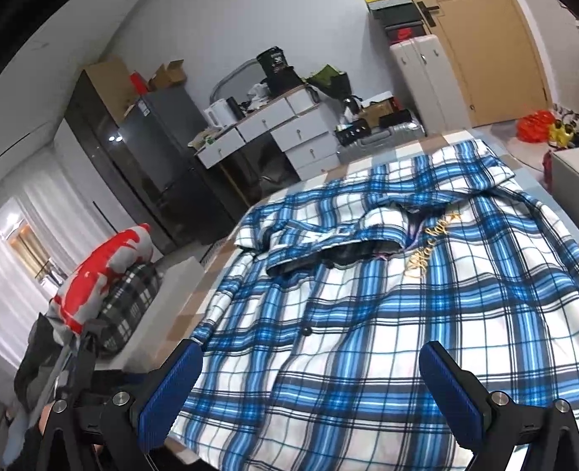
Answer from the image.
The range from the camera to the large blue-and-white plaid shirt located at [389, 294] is 243 millimetres.
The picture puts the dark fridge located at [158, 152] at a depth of 1711 millimetres.
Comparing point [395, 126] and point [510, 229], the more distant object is point [395, 126].
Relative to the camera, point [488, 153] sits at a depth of 292 millimetres.
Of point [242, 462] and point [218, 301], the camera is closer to point [242, 462].
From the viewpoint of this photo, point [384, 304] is 234 millimetres away.
